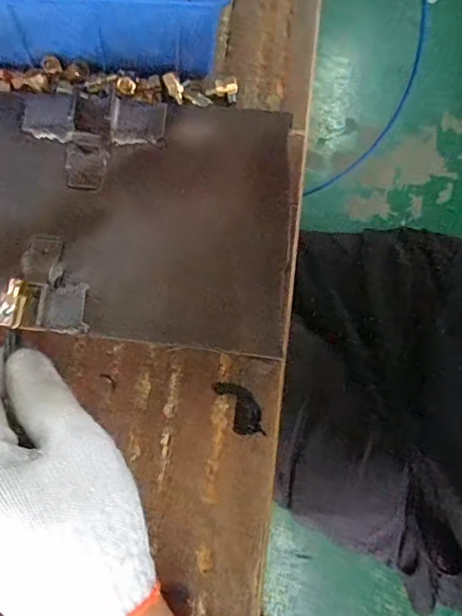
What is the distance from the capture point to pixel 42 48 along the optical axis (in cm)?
34.9

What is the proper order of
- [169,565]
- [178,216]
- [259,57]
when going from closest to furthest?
[169,565] → [178,216] → [259,57]

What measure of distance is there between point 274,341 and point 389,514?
20.1cm

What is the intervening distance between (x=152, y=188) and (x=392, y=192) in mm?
1018

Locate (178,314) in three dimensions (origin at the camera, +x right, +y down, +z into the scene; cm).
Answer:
(-3.6, 0.4, 33.1)

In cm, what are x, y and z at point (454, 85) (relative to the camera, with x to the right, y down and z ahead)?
(54.2, -55.0, 131.2)

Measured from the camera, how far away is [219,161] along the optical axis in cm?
35.7

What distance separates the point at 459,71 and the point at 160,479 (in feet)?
4.423

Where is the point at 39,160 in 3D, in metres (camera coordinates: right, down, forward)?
(-0.137, -0.105, 0.346)

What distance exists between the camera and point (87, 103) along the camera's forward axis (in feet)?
1.192

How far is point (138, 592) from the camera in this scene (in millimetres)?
211

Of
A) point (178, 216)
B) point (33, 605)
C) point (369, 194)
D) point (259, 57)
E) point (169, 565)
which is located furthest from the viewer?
point (369, 194)

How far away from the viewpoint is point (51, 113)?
0.351 metres

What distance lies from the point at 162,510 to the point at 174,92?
29.6 cm

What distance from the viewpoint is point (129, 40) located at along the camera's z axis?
0.348 m

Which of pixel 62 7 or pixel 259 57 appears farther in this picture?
pixel 259 57

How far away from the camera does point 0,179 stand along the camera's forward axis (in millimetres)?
343

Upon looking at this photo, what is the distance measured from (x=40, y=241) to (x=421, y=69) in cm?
126.8

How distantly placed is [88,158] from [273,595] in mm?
963

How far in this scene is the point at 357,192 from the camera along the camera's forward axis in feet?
4.059

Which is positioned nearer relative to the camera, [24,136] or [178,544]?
[178,544]

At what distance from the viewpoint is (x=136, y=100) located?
1.208ft

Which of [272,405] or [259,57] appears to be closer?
[272,405]
